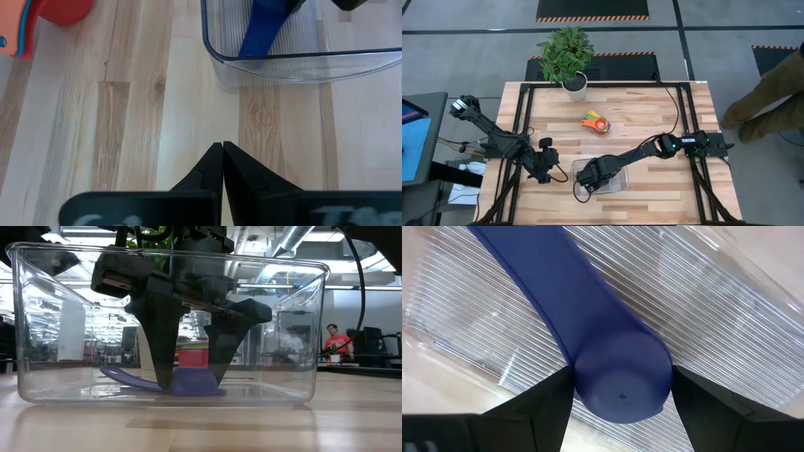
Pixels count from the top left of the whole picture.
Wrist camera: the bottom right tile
### From fingertips to the dark blue measuring cup seen at x=619, y=383, what's the distance? No need to be exact.
15 millimeters

